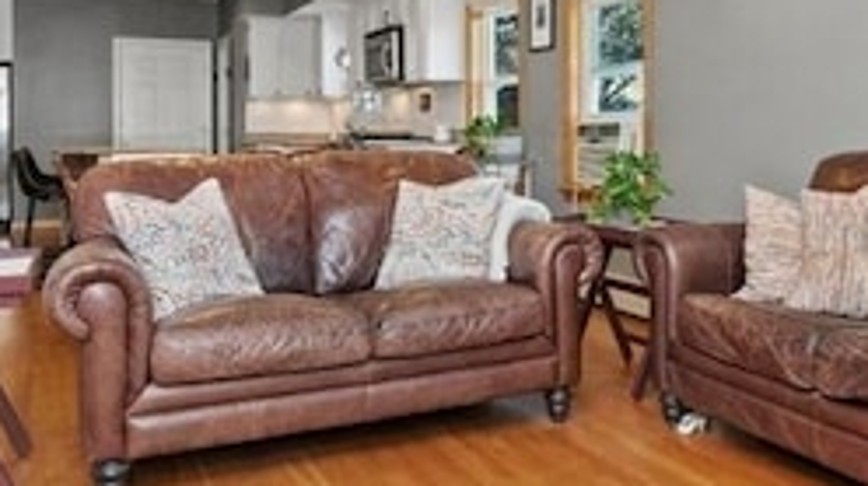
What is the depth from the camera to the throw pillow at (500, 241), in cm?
366.2
